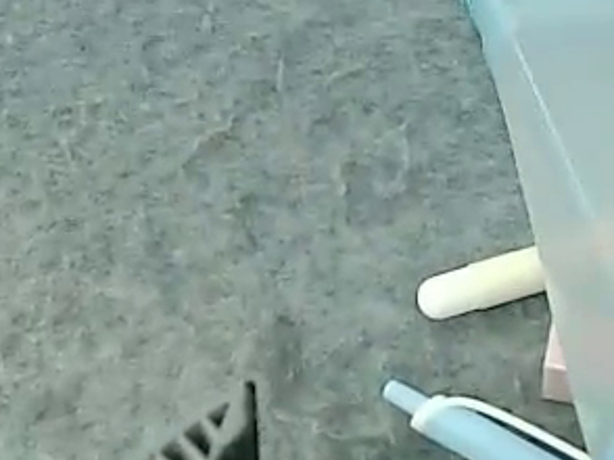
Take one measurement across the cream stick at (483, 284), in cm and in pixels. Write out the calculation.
Physical size ~ 3.1 cm
Edges: (419, 303), (541, 267)
Size in the image = sqrt((541 - 419)**2 + (303 - 267)**2) = 127 px
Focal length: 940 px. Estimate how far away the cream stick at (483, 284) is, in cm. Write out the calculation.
Distance = focal length * physical size / size in the image = 940 * 3.1 / 127 = 22.9 cm
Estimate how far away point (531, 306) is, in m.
0.231
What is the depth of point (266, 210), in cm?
25.7
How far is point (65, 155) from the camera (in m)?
0.277
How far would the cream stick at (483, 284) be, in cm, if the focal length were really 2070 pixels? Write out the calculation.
Distance = focal length * physical size / size in the image = 2070 * 3.1 / 127 = 50.5 cm
